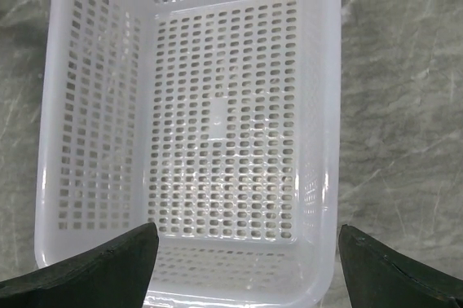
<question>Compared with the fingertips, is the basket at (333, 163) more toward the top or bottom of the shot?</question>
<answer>top</answer>
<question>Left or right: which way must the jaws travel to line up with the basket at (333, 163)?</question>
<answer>right</answer>
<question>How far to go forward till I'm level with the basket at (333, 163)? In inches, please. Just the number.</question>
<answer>2.9</answer>
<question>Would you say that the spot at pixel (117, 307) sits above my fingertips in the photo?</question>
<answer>no</answer>
